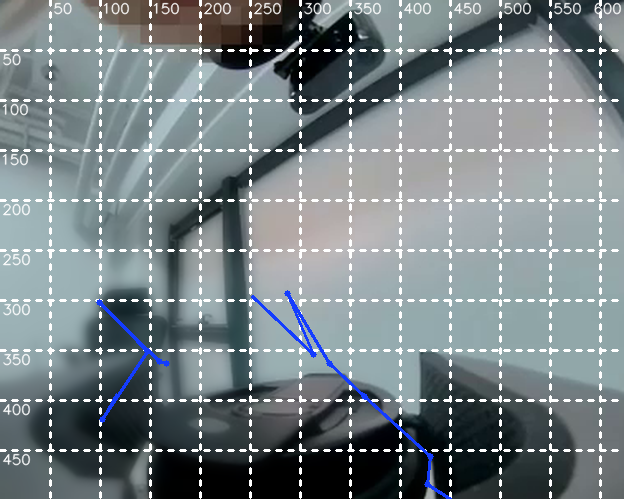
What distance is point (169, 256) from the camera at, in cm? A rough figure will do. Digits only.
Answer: 187
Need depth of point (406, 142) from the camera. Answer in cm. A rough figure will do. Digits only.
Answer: 84
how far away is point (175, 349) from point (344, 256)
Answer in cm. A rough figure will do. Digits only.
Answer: 156
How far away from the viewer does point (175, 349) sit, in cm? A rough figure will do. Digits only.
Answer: 169
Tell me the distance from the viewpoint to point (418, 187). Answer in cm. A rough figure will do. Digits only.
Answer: 81
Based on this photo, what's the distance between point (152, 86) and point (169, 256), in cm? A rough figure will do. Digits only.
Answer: 137
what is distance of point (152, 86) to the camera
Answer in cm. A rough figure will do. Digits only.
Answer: 88
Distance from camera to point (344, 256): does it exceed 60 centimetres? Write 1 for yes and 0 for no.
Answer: 1
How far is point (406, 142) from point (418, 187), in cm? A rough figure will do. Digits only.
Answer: 18
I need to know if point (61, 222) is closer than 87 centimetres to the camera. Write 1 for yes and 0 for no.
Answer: 0
